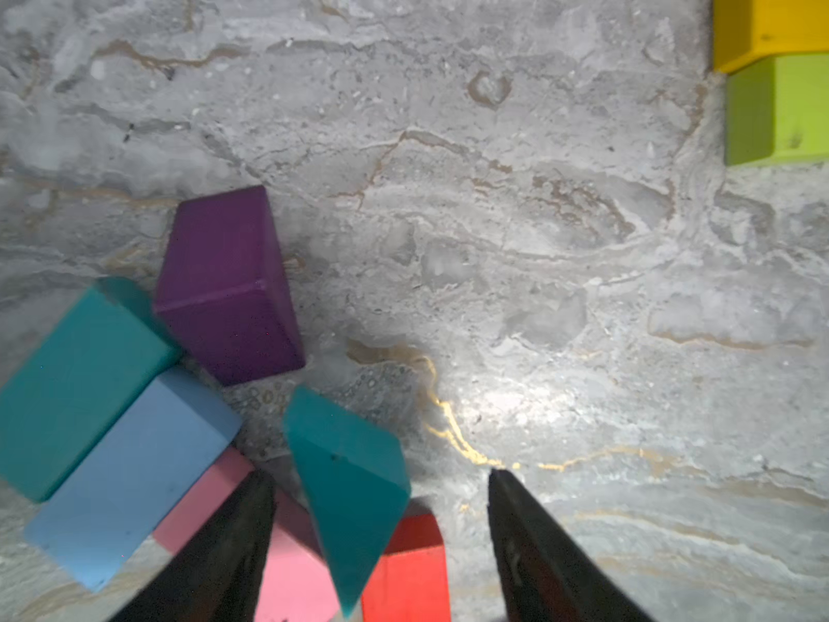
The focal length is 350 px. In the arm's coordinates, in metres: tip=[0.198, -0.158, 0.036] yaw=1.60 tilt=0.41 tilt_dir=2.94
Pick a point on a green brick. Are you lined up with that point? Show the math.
Green brick: at (107, 348)
Where the gripper would land: (381, 484)
Offset right in the image ≈ -0.078 m
Offset up in the image ≈ 0.035 m
Image right, in the arm's axes = (cos(yaw), sin(yaw)) = (cos(1.60), sin(1.60)) = (-0.029, 1.000)
Image up, in the arm's axes = (-sin(yaw), cos(yaw)) = (-1.000, -0.029)
Move = offset right × image right + offset up × image up = -0.078 × (-0.029, 1.000) + 0.035 × (-1.000, -0.029) = (-0.033, -0.079) m
Target = tip + move = (0.198, -0.158) + (-0.033, -0.079) = (0.165, -0.237) m
Length of the move = √((-0.033)² + (-0.079)²) = 0.086 m
Lined up (within 0.02 m)? 0.086 ≥ 0.02, so no
